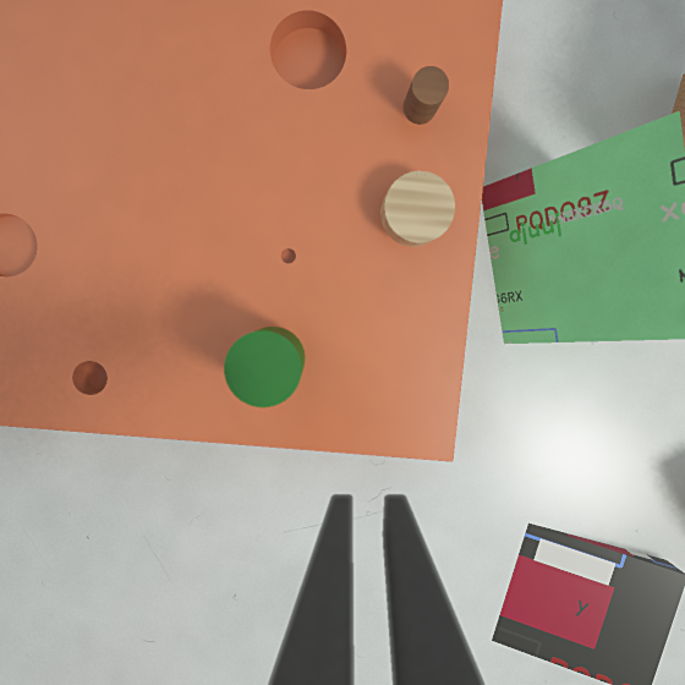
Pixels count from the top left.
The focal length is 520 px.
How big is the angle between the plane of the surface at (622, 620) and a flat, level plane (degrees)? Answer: ~12°
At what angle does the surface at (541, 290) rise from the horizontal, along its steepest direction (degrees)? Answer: ~62°
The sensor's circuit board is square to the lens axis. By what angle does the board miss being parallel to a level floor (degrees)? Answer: ~5°
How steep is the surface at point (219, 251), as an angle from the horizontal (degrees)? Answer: ~0°
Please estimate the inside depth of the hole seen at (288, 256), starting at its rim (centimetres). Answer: ~0.4 cm
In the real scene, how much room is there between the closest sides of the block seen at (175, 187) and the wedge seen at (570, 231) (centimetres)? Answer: ~0.6 cm
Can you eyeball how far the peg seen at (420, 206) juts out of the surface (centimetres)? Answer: ~1.3 cm
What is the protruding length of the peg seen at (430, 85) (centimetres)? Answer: ~1.9 cm
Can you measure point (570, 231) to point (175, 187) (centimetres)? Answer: ~14.5 cm
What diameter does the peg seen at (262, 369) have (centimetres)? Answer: ~2.4 cm
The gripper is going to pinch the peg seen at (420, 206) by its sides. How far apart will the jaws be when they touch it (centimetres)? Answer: ~2.5 cm
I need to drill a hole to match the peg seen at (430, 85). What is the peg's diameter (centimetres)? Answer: ~1.2 cm
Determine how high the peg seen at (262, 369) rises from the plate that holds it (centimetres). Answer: ~3.6 cm
